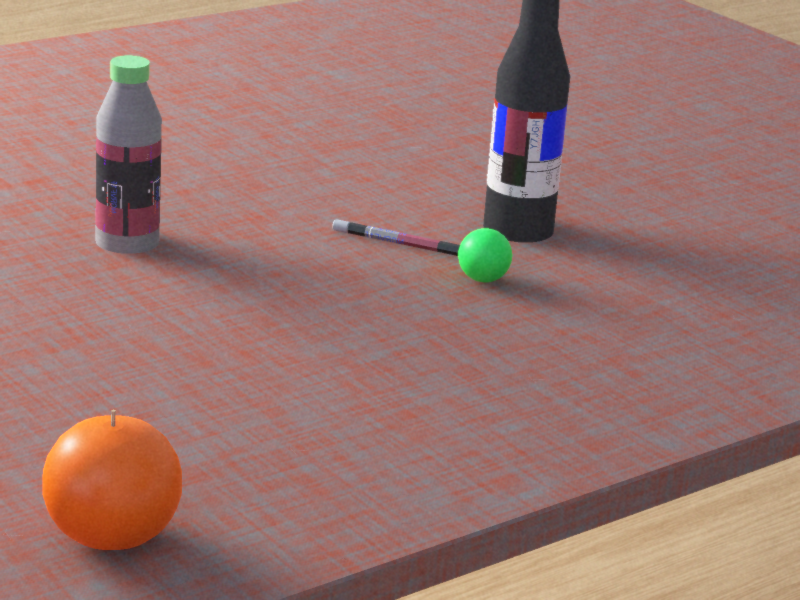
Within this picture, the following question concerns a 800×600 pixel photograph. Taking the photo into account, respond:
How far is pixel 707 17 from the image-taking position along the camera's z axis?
2.371 metres

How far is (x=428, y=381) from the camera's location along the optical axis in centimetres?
149.4

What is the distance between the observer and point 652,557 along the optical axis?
8.663 ft

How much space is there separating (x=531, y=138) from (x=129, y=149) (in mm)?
327

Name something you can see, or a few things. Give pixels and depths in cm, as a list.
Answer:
- ball (485, 255): 163.2 cm

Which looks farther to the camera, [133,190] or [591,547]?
[591,547]

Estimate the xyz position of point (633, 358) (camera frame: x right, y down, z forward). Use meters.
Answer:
(0.174, 0.044, 1.552)

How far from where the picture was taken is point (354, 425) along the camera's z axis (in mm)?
1426

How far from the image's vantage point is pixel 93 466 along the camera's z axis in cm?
122.0

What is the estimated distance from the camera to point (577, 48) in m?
2.232

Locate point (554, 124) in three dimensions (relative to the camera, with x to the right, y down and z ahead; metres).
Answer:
(0.126, -0.143, 1.701)

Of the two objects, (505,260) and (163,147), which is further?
(163,147)

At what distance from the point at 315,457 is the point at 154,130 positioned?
1.212 feet

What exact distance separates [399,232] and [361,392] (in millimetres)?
275

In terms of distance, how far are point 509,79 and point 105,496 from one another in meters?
0.613

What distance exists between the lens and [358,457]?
1.386m

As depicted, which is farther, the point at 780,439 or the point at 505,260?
the point at 505,260

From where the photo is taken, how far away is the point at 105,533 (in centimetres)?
122.7
